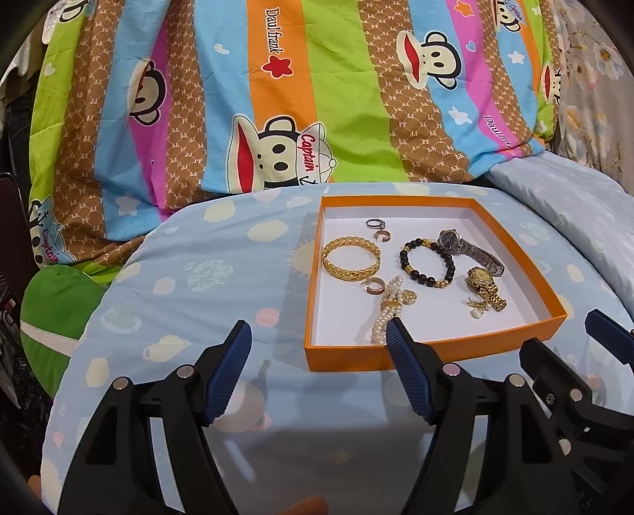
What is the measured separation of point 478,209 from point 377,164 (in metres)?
0.246

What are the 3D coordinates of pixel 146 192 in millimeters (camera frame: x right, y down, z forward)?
(-395, -151, 449)

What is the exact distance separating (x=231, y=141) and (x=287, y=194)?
188 millimetres

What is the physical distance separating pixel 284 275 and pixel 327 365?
10.5 centimetres

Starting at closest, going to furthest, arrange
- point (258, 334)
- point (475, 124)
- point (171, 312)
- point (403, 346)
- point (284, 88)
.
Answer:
point (403, 346), point (258, 334), point (171, 312), point (284, 88), point (475, 124)

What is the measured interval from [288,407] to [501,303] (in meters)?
0.188

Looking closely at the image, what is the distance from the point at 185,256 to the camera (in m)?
0.265

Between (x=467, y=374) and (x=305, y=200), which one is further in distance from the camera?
(x=305, y=200)

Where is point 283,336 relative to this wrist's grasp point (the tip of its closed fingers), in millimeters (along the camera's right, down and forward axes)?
(-25, 24, 42)

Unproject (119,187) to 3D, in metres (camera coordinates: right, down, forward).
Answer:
(-0.429, -0.153, 0.384)

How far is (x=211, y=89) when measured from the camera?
38.5 centimetres

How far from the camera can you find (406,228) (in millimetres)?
274

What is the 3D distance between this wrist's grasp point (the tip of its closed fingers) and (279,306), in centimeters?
7.3

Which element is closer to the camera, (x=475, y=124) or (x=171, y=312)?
(x=171, y=312)

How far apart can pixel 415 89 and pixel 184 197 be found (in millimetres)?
580

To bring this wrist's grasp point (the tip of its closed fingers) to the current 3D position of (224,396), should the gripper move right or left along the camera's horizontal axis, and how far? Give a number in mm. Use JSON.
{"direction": "left", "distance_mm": 33}

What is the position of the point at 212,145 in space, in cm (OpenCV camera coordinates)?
(-21.8, -23.3, 43.6)

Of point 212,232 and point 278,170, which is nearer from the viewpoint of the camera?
point 212,232

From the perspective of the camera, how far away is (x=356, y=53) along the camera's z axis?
1.354 feet

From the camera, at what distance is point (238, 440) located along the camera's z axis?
4.32 inches

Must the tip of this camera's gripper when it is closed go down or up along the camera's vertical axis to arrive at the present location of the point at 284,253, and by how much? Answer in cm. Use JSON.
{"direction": "up", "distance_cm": 3.9}

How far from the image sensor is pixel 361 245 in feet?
0.826

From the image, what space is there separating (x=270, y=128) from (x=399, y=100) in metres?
0.289

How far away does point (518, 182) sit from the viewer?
1.071 ft

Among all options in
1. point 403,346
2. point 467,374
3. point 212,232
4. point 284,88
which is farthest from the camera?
point 284,88

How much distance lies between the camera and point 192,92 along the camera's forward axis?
0.409 meters

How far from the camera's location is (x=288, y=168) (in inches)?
16.99
